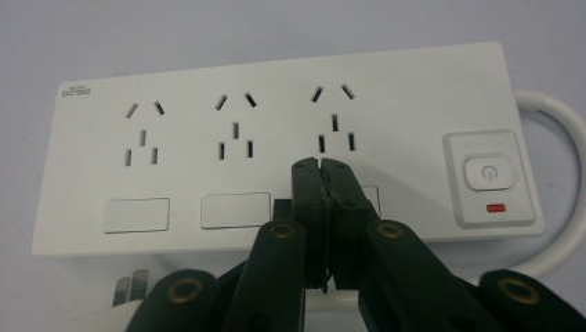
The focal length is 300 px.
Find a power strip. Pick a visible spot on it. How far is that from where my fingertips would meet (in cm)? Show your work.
Where the fingertips would meet: pixel (316, 183), depth: about 11.2 cm
Power strip: pixel (277, 139), depth: about 13.2 cm
Forward = object depth - fingertip depth = 13.2 - 11.2 = 2.0 cm
Right of the fingertips: about -1.6 cm
Down from the fingertips: about -1.8 cm
Straight-line distance = sqrt(forward^2 + right^2 + down^2) = sqrt(2.0^2 + (-1.6)^2 + (-1.8)^2) = 3.1 cm
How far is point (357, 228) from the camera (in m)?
0.075
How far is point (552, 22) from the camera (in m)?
0.158
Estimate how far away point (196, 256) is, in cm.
14.8
